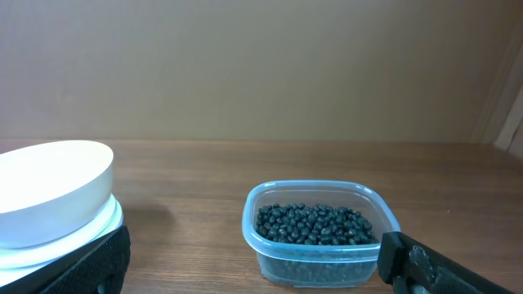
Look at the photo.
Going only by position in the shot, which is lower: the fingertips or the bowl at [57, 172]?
the fingertips
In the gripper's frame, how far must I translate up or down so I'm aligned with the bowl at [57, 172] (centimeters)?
down 12.2 cm
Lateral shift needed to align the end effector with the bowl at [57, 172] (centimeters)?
left 29.5 cm
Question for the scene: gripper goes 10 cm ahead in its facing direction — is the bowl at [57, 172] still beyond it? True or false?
true
